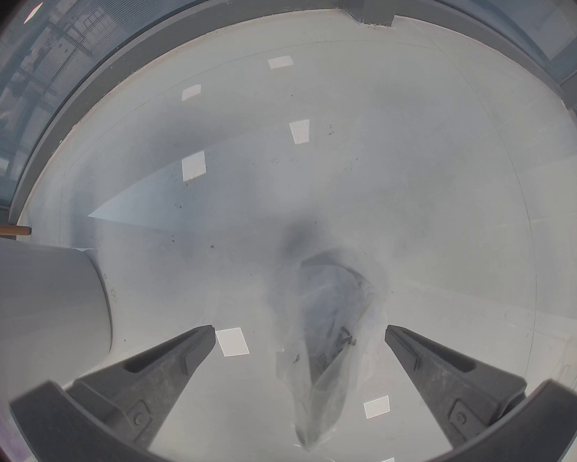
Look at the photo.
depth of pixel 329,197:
147 mm.
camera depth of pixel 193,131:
166 mm.
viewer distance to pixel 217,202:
155 mm.
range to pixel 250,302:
145 mm.
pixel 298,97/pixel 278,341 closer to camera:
Pixel 278,341.
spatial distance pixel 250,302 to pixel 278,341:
42 mm.
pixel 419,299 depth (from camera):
128 mm.
